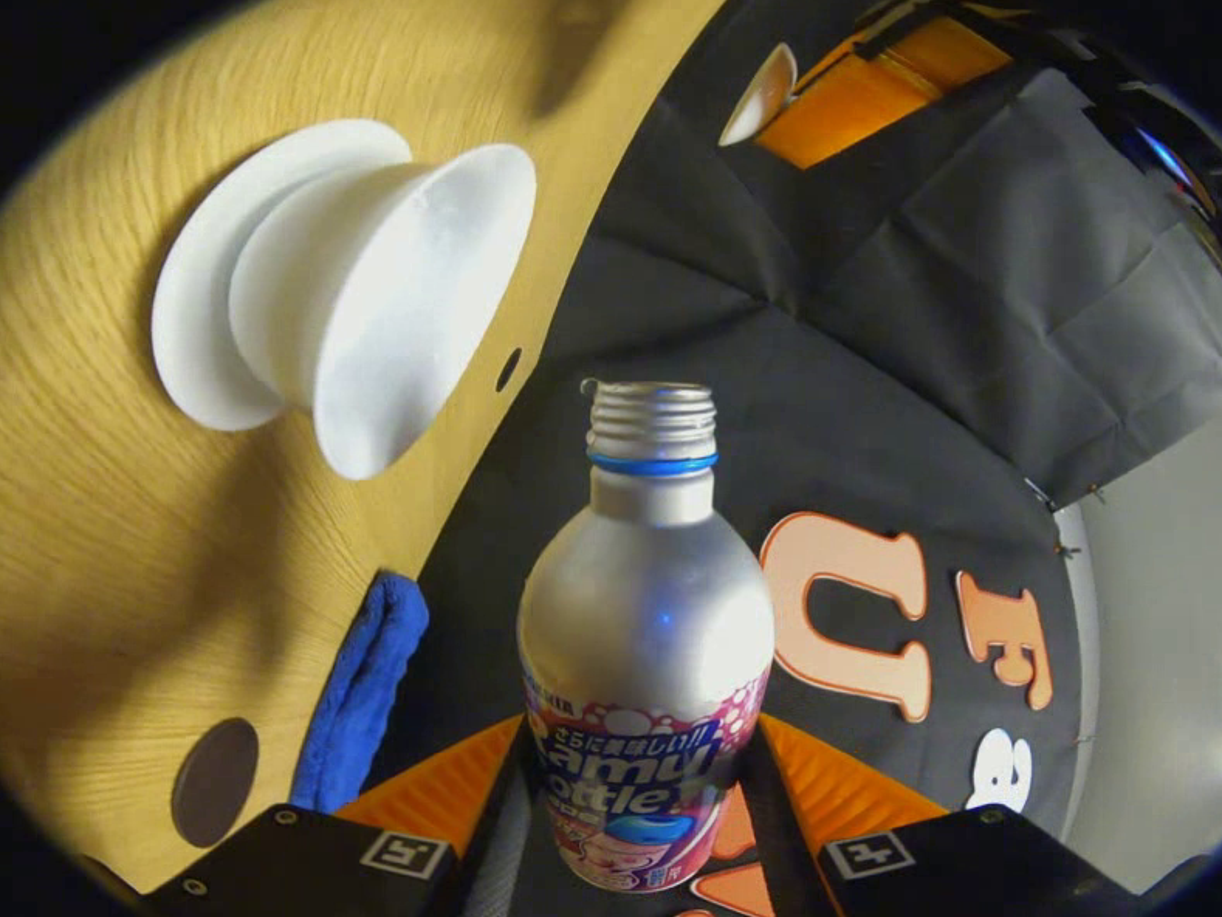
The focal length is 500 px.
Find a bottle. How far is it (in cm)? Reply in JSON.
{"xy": [646, 632], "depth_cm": 9.2}
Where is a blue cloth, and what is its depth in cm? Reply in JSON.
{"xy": [353, 694], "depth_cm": 30.4}
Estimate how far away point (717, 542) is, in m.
0.103
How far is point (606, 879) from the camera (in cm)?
12.2
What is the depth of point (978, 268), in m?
0.699
